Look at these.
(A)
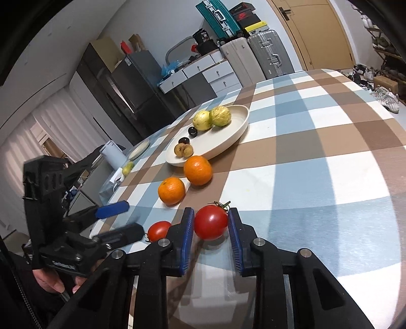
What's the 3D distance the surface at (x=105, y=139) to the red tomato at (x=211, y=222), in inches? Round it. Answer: 155 in
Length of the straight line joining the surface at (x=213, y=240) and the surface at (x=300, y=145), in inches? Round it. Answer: 6 in
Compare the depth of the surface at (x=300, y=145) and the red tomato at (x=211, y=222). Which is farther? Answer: The surface at (x=300, y=145)
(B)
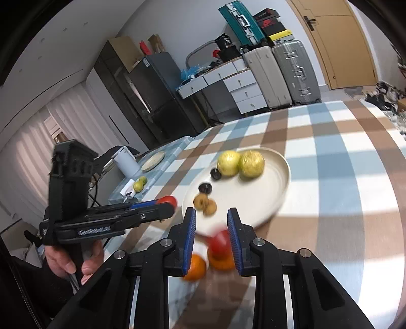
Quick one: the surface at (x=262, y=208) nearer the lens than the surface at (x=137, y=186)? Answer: Yes
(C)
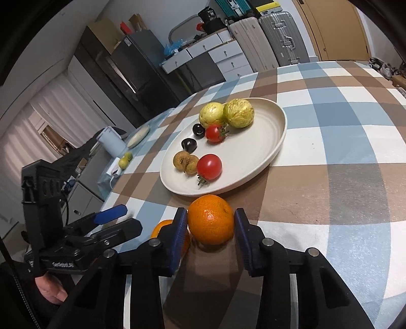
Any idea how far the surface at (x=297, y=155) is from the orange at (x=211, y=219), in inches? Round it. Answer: 5 in
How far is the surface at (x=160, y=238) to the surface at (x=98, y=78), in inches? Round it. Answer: 128 in
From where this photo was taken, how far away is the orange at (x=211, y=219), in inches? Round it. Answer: 4 in
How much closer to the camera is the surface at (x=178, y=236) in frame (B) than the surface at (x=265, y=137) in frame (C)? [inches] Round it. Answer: 4 in
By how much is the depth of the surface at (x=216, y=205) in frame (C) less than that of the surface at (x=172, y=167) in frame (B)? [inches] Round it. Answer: 16 in
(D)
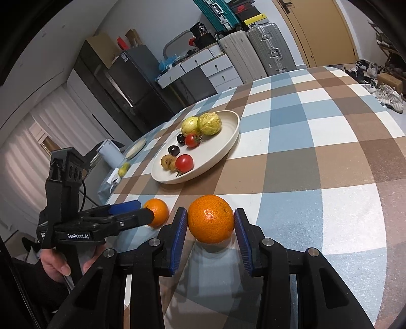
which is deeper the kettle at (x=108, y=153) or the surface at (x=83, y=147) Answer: The surface at (x=83, y=147)
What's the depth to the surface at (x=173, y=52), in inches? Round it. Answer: 69 in
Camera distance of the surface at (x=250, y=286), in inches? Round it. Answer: 4 in
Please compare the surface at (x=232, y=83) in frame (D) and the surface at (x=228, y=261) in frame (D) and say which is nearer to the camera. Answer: The surface at (x=228, y=261) in frame (D)
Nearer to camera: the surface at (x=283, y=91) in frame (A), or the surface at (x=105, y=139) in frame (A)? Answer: The surface at (x=283, y=91) in frame (A)
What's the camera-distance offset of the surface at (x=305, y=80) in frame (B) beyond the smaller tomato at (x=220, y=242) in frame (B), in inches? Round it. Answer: 39 in
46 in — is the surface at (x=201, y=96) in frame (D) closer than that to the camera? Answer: No
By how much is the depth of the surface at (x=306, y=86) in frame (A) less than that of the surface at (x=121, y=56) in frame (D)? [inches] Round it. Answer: 45 in
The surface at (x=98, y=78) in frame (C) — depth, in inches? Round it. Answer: 74 in
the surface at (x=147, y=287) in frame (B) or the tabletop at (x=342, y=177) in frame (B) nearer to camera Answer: The surface at (x=147, y=287) in frame (B)
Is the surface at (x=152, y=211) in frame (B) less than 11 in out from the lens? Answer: Yes
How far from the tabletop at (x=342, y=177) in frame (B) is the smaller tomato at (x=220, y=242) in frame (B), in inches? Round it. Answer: 8 in
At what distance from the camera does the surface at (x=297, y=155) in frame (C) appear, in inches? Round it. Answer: 6 in
